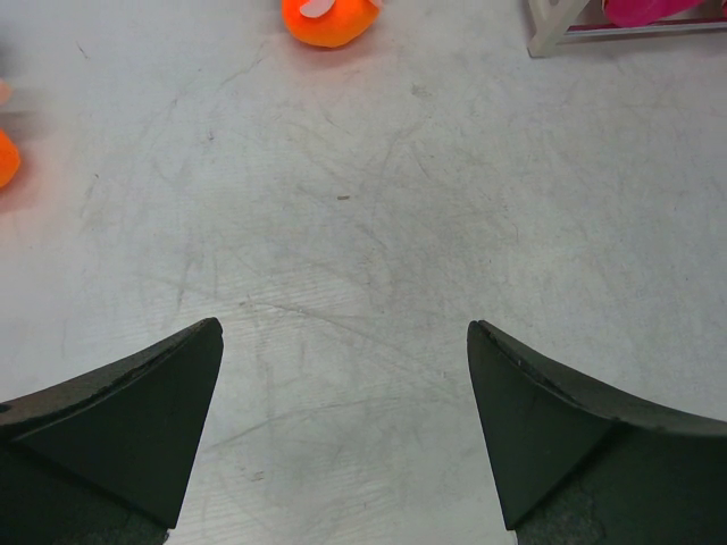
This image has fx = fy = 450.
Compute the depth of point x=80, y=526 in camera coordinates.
7.6 cm
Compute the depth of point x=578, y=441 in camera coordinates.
7.3 cm
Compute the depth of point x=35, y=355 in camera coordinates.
32.6 cm
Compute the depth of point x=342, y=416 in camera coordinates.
34.8 cm
